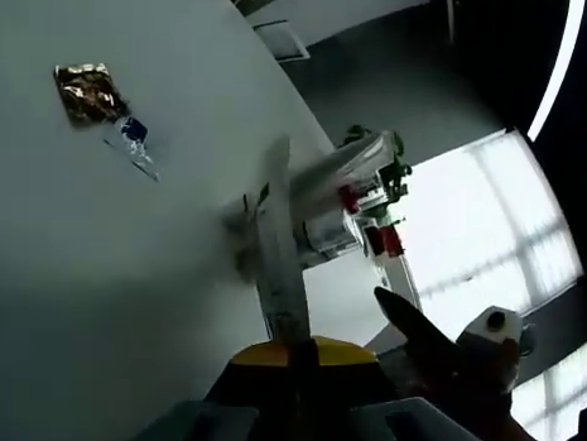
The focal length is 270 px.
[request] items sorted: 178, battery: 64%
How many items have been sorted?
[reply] 178 items
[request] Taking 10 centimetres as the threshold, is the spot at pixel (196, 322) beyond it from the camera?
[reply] yes
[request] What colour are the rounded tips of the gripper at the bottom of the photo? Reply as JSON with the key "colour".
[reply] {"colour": "yellow"}
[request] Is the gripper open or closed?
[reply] The gripper looks closed on a long pale object.
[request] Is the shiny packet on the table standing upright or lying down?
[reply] Lying down
